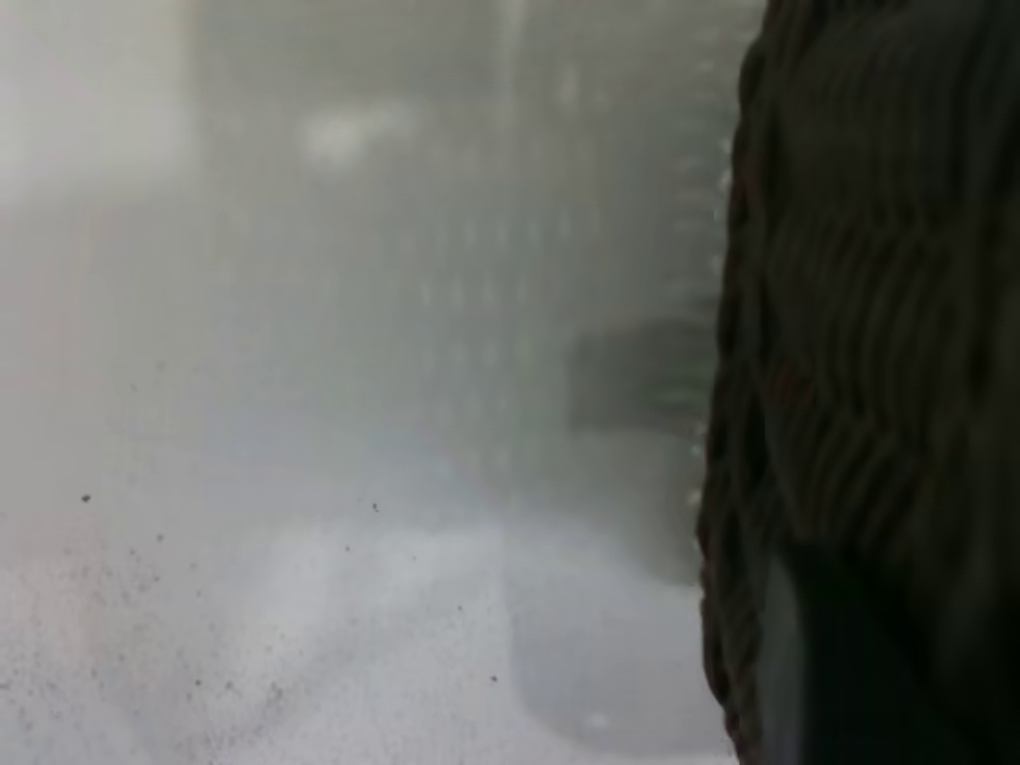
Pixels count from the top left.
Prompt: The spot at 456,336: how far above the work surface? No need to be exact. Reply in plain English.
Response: Relative to the work surface, the height of the spot at 456,336 is 0 centimetres.

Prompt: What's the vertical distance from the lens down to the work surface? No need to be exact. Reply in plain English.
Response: The camera is 18 centimetres above the work surface.

